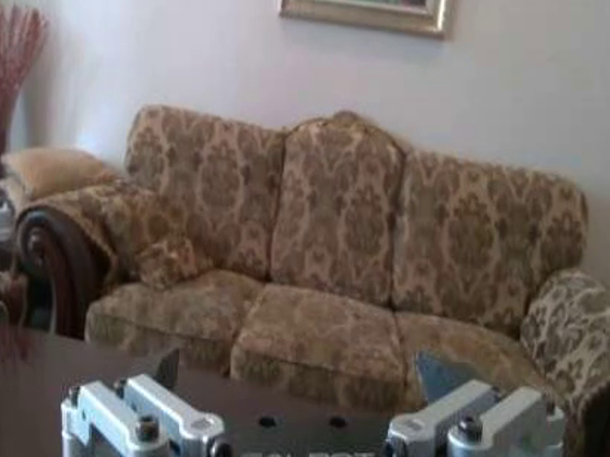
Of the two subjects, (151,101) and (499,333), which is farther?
(151,101)

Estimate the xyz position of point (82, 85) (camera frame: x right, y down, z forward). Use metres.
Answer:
(-1.229, -0.595, 2.536)

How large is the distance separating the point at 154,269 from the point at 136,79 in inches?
41.63

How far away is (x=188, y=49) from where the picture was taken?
96.59 inches

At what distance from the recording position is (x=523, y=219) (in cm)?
205.8

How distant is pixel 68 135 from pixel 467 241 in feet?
6.903

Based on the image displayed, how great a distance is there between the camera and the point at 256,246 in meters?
2.167

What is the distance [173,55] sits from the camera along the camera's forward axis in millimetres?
2465

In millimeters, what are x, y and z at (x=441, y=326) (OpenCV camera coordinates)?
(541, 289, 1978)

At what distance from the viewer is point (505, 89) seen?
232.3 cm

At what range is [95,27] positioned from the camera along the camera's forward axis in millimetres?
2492

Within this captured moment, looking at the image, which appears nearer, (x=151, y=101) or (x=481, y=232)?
(x=481, y=232)

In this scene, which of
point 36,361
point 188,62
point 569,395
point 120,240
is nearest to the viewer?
point 36,361

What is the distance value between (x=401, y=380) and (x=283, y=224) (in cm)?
83.4

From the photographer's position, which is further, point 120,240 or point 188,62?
point 188,62

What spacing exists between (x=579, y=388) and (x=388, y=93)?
1278 millimetres

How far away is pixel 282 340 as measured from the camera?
160.3 cm

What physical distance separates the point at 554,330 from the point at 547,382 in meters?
0.225

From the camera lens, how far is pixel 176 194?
86.23 inches

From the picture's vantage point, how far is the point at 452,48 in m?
2.327

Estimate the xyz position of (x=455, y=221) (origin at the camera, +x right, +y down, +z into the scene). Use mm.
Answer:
(629, -27, 2082)

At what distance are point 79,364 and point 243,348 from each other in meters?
0.560

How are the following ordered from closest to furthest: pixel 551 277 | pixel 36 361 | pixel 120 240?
pixel 36 361 → pixel 120 240 → pixel 551 277
